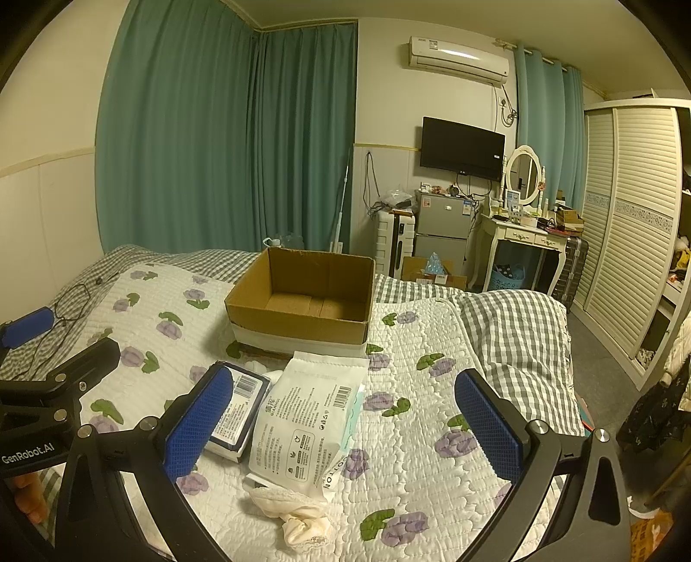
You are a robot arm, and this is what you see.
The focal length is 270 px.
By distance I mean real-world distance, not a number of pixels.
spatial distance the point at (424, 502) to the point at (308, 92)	2.58 m
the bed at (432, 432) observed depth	0.28 m
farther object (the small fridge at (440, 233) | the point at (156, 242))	the small fridge at (440, 233)
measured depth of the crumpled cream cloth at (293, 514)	0.18 m
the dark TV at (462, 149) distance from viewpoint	1.80 m
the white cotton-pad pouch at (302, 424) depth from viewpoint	0.25 m
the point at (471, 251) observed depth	2.07 m
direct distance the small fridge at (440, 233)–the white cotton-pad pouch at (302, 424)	1.82 m
